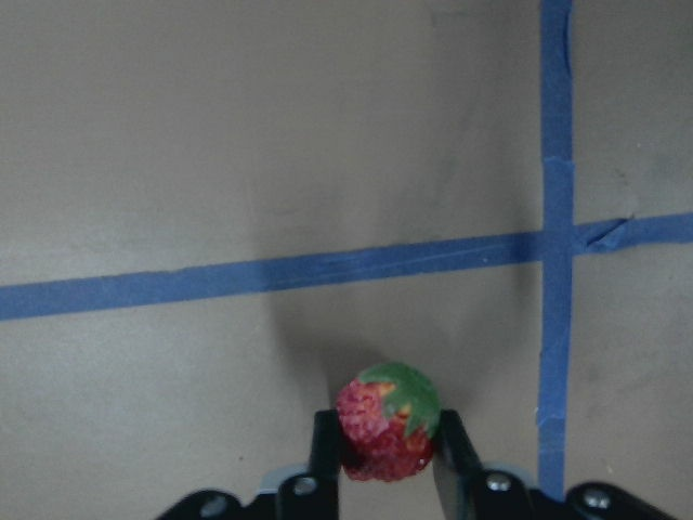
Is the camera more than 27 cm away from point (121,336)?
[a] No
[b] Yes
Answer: [a]
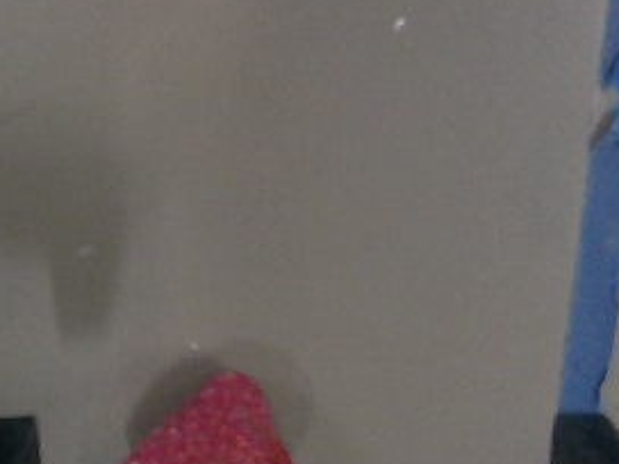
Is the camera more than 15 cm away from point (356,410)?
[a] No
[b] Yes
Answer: [b]
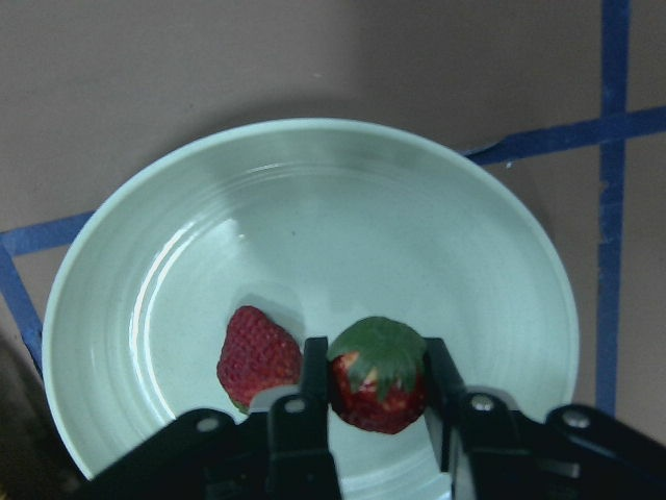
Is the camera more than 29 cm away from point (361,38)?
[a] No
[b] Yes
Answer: [a]
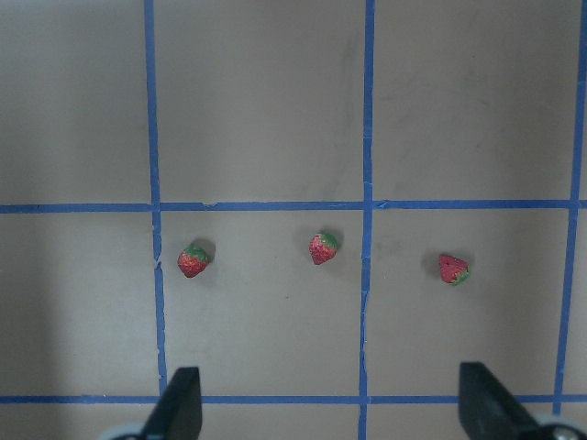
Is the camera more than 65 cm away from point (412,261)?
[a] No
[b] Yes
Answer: [a]
